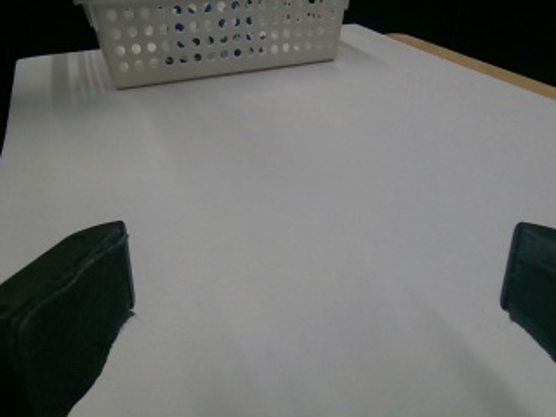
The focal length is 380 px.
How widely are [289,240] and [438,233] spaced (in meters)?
0.09

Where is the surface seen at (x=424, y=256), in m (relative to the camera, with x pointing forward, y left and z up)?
(0.203, -0.080, -0.026)

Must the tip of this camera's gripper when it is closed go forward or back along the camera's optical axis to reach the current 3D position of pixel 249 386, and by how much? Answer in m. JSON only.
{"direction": "forward", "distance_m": 0.037}

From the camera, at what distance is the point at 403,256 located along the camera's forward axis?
20.3cm

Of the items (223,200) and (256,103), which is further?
(256,103)

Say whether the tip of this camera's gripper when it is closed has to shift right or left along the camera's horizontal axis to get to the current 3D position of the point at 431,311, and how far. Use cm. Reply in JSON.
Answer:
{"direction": "right", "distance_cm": 6.1}

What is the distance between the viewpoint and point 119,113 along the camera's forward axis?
0.34 meters

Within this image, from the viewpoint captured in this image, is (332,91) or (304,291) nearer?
(304,291)

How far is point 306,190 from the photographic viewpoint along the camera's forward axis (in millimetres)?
253

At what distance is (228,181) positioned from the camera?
262 mm

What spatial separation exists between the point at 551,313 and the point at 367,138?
253 mm

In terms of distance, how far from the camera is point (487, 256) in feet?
0.67

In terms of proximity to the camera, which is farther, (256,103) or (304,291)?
(256,103)

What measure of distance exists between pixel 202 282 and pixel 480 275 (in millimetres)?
142

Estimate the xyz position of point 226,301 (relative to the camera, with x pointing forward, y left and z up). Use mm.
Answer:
(182, 25, -45)

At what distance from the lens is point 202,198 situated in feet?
0.81

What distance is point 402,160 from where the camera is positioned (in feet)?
0.93

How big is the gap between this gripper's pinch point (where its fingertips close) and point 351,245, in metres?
0.10

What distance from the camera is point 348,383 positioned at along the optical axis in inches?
5.82

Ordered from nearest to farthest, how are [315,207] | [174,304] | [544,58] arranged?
1. [174,304]
2. [315,207]
3. [544,58]

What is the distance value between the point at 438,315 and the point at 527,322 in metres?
0.10

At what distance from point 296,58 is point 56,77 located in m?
0.27

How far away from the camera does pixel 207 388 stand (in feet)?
0.49

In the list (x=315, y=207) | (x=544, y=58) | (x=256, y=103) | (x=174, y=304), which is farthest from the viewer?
(x=544, y=58)

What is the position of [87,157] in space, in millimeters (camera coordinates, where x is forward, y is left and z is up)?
(285, 143, 39)

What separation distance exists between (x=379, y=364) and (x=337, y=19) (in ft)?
1.33

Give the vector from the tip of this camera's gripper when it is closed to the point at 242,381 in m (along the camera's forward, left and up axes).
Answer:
(0.038, 0.024, -0.063)
